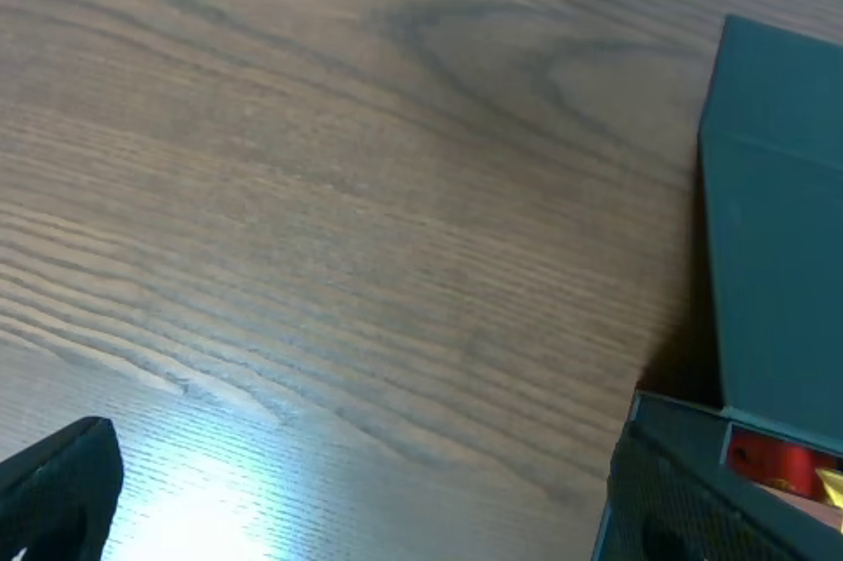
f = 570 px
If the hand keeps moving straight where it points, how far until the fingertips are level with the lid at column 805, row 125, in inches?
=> 10.8 inches
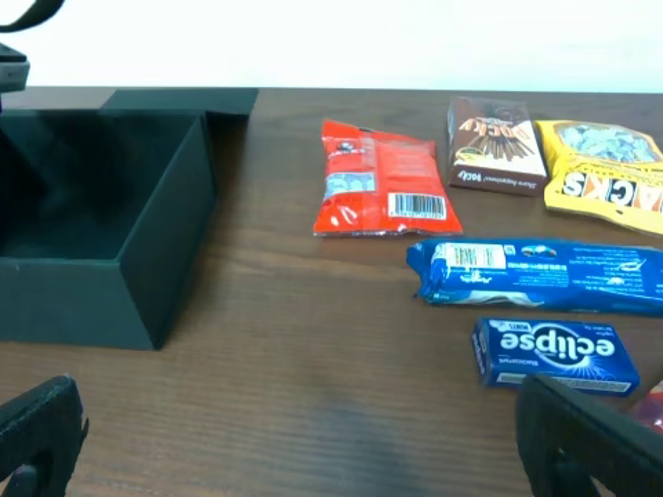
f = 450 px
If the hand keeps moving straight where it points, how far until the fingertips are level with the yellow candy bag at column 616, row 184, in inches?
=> 10.8 inches
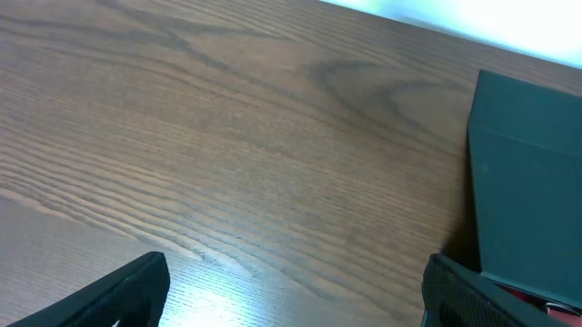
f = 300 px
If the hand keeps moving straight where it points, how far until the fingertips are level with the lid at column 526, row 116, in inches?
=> 11.0 inches
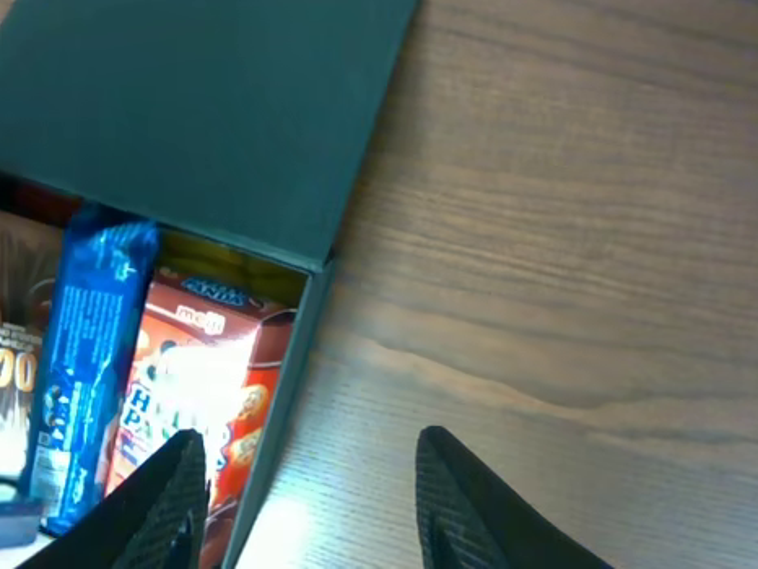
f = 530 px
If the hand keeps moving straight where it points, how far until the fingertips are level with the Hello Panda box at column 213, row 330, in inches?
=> 5.4 inches
